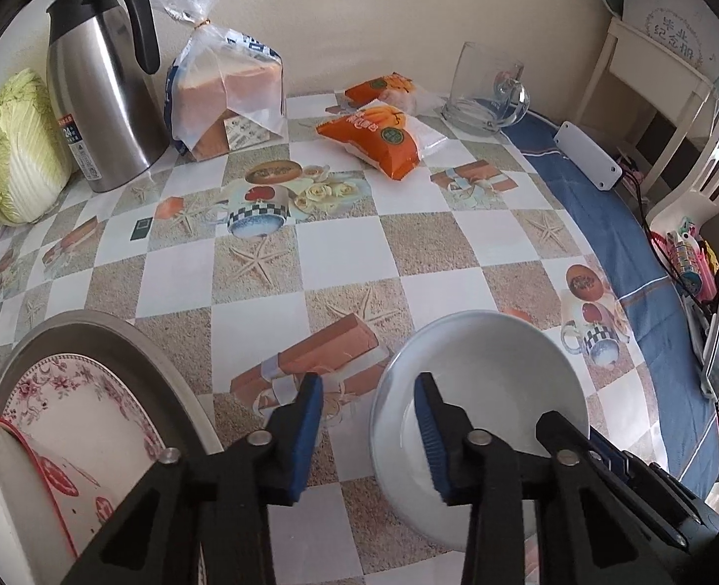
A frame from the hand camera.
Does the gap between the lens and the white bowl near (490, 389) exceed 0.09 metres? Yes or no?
yes

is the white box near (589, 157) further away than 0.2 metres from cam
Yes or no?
yes

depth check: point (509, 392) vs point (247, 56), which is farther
point (247, 56)

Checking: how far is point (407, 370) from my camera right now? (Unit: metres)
0.133 metres

